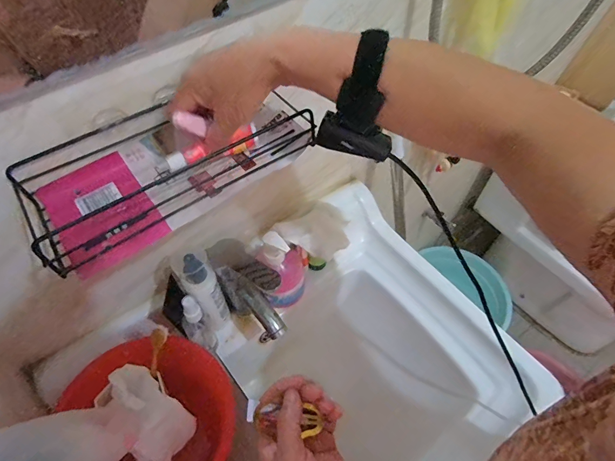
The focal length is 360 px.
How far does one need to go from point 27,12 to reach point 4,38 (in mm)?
64

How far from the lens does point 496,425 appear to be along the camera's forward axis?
50.4 cm

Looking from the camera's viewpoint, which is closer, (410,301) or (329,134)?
(329,134)

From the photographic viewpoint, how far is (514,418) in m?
0.500

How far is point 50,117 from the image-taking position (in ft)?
1.019

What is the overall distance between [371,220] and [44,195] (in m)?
0.499

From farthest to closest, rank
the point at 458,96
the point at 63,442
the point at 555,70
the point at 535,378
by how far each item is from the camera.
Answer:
the point at 555,70 > the point at 535,378 > the point at 63,442 > the point at 458,96

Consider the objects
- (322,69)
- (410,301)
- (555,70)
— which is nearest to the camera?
(322,69)

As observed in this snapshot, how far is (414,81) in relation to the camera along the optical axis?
261 mm

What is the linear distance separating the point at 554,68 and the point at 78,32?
1.284m

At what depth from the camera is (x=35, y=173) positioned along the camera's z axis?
334mm

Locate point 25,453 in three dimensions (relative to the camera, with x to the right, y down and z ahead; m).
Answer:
(-0.223, 0.176, 0.283)

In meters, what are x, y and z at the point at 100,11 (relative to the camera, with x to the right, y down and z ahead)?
(-0.350, -0.371, 0.612)

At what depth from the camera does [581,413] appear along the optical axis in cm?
23.5

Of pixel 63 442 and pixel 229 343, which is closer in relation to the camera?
pixel 63 442

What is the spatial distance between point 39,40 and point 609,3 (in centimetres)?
129.2

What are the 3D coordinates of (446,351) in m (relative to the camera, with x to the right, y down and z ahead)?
(0.224, 0.195, 0.581)

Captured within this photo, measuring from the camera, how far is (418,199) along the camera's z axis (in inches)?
42.36

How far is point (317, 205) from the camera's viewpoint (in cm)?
55.8

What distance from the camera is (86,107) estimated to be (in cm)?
32.4

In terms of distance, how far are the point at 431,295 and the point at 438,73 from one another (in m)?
0.441

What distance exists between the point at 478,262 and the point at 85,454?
1264 millimetres

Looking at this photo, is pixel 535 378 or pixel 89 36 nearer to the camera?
pixel 535 378
